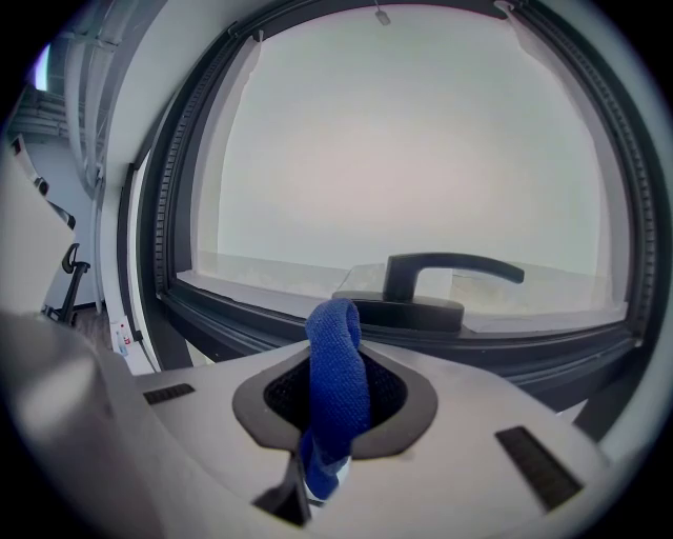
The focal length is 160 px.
Input: For point 284,152 and point 371,217, how much farther from the camera is the first (centimeters)?
Output: 2.7
